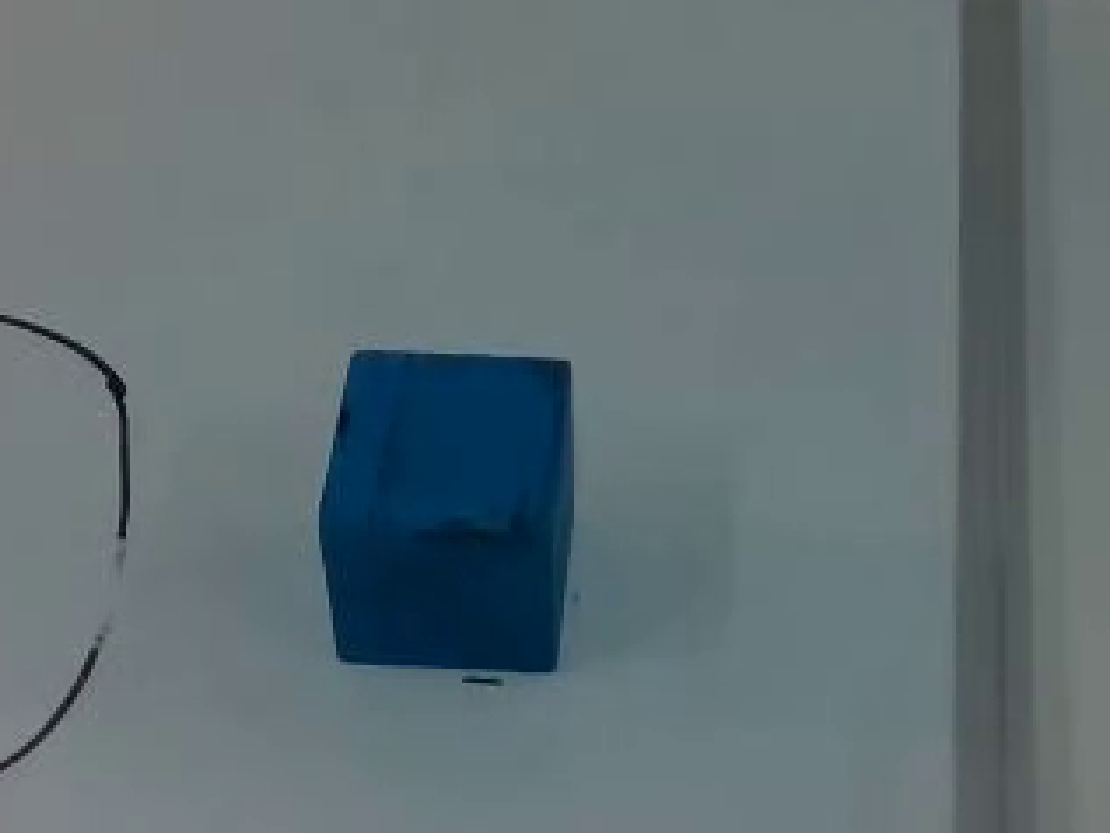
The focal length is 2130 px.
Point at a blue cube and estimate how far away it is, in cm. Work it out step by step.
Pixel: (449, 509)
Endpoints: (438, 668), (454, 353)
Size in the image = √((454 − 438)² + (668 − 353)²) = 315 px
Actual size ≈ 7.0 cm
Distance = focal length × actual size / size in the image = 2130 × 7.0 / 315 = 47.3 cm
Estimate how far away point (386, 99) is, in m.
0.61
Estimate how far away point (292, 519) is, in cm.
51.0
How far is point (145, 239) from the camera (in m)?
0.58
